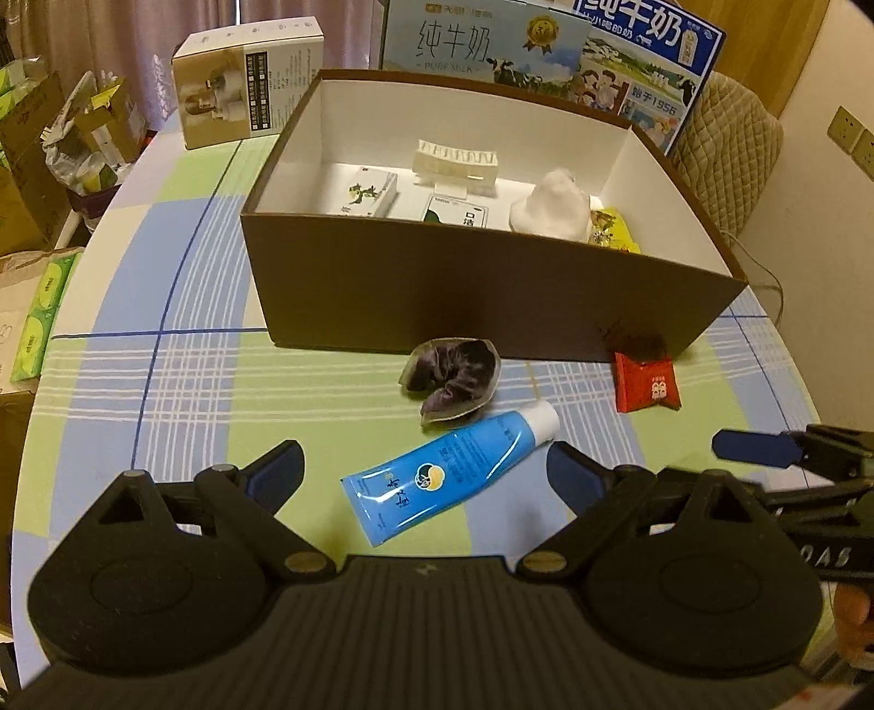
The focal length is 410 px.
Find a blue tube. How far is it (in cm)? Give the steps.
Position in the image: (448, 478)
Edges: (443, 435), (471, 498)
Size in pixels = √((471 − 443)² + (498 − 435)²) = 69 px
Physical size ≈ 4.3 cm
Depth = focal length × physical size / size in pixels = 410 × 4.3 / 69 = 25.6 cm
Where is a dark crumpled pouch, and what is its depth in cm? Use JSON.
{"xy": [450, 376], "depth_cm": 25.9}
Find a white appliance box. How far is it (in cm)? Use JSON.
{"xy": [246, 82], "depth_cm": 36.9}
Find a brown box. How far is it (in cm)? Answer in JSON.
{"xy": [481, 297], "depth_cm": 24.5}
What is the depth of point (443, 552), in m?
0.220
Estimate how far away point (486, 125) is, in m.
0.381
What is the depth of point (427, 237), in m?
0.203
